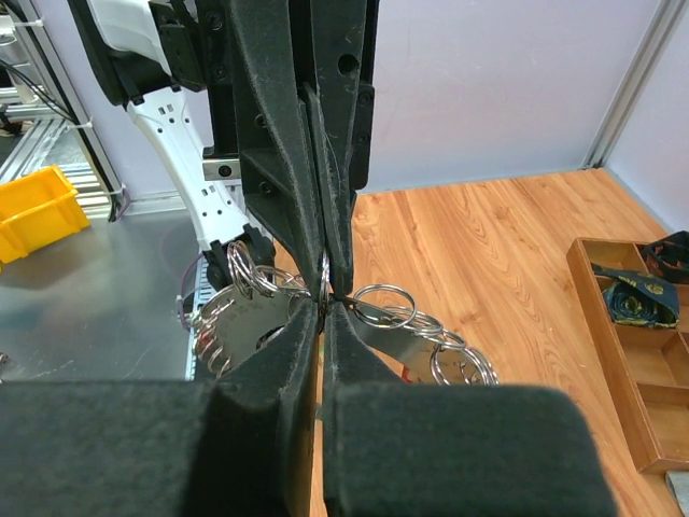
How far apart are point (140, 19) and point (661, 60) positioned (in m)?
0.877

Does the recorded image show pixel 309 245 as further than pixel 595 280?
No

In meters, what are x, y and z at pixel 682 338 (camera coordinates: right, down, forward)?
(0.449, 0.109, 0.546)

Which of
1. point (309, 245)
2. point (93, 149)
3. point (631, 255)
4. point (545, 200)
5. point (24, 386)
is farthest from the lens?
point (545, 200)

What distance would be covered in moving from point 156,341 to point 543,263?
24.74 inches

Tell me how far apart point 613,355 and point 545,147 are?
20.47 inches

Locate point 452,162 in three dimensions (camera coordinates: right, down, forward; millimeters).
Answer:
(238, -200, 894)

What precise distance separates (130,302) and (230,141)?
56.0 centimetres

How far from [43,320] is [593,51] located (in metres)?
1.048

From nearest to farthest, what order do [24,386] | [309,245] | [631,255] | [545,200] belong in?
[24,386]
[309,245]
[631,255]
[545,200]

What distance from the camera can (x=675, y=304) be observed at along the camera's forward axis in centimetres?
55.1

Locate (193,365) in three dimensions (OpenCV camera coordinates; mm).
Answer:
(-206, 153, 581)

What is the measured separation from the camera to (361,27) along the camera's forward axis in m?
0.148

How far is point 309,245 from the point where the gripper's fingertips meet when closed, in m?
0.026

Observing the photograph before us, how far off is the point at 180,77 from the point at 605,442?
597 millimetres

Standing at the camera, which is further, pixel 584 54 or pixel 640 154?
pixel 640 154

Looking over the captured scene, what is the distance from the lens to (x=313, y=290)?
13.9 cm

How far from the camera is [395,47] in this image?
0.711 meters

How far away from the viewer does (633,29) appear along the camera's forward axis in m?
0.748

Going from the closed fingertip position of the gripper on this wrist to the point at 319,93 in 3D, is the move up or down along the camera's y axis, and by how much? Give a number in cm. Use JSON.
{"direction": "up", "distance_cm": 7.6}

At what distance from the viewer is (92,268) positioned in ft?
2.329

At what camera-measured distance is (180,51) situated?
280mm

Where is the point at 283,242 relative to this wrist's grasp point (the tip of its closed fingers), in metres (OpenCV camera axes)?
(-0.016, -0.025, 0.017)

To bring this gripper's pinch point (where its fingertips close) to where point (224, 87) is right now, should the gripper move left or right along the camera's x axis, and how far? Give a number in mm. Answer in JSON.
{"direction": "left", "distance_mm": 42}

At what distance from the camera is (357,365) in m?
0.087

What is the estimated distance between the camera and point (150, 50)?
1.211 ft

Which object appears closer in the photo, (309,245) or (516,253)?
(309,245)
